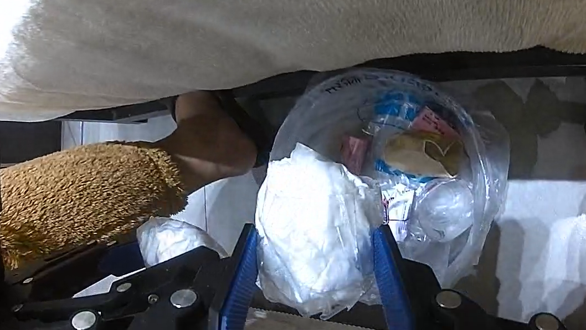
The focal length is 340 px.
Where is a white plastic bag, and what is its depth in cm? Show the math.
Location: (319, 214)
Endpoints: (303, 314), (327, 160)
Span in the image = √((327 − 303)² + (314 − 160)²) = 156 px
Physical span ≈ 5.5 cm
Depth = focal length × physical span / span in the image = 340 × 5.5 / 156 = 12.0 cm
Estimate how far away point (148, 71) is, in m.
0.178
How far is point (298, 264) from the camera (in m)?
0.105
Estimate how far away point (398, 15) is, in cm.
11.6
